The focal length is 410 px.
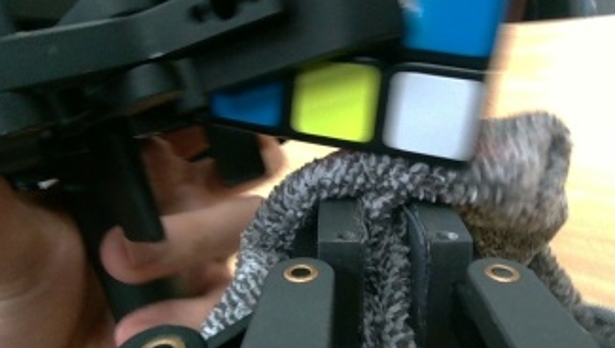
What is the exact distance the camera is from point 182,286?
127 millimetres

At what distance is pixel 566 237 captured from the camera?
22.8cm

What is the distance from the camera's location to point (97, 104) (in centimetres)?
6.7

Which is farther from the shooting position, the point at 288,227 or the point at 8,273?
the point at 288,227

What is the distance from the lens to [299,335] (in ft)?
0.222

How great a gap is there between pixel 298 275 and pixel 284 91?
41 millimetres

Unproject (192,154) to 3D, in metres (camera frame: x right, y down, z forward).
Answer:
(-0.041, -0.007, 0.153)

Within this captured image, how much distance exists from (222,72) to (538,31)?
51.8 centimetres

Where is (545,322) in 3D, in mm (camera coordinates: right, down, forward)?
(41, 26, 67)

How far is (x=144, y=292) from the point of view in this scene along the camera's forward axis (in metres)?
0.114

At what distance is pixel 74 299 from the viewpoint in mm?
102

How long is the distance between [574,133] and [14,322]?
34.1 centimetres

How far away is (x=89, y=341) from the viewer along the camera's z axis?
0.385 feet

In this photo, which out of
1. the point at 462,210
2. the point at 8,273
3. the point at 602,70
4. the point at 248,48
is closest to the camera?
the point at 248,48

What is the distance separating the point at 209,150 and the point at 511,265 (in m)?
0.108

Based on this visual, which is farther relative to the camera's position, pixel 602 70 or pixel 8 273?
pixel 602 70

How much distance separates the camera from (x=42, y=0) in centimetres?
10.0

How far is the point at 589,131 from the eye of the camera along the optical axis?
29.1cm

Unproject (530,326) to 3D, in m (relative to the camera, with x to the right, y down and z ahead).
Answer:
(0.038, 0.026, 0.066)

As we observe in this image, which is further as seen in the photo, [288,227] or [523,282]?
[288,227]

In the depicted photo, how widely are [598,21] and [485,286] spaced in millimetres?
483

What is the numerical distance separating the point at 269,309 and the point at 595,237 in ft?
0.735

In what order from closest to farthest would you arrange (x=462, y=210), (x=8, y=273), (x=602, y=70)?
(x=8, y=273) < (x=462, y=210) < (x=602, y=70)
